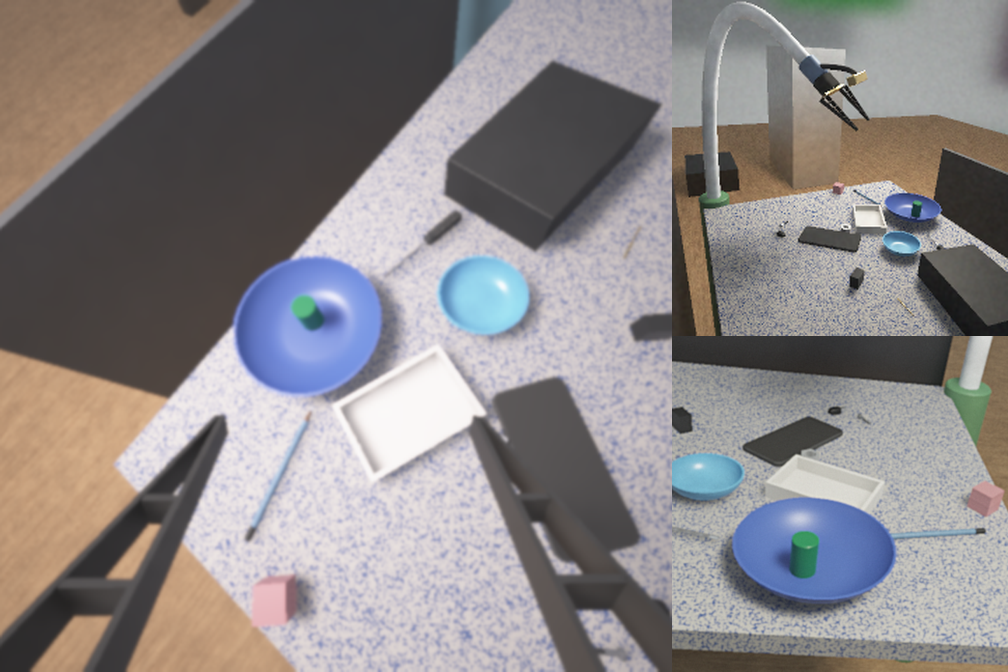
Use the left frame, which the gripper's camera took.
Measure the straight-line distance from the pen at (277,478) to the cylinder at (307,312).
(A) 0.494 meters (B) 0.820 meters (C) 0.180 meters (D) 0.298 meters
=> C
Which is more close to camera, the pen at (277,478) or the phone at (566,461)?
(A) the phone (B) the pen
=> A
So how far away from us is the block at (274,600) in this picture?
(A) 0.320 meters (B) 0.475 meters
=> A
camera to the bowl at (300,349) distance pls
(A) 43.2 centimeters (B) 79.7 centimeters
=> A
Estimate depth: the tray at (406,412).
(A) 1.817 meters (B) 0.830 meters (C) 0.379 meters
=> C
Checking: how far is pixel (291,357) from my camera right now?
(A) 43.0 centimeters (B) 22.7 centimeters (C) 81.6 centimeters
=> A
